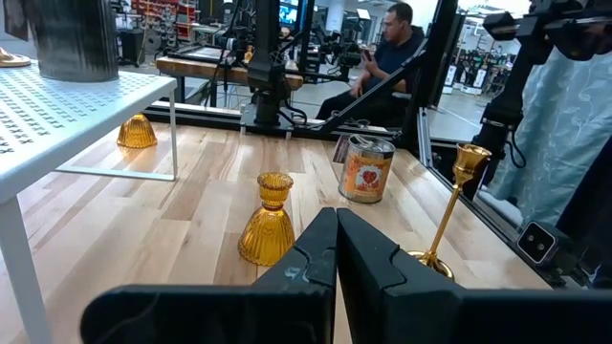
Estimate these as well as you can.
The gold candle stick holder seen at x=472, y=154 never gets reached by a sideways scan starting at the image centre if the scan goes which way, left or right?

left

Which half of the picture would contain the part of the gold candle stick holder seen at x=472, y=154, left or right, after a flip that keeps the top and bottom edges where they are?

left

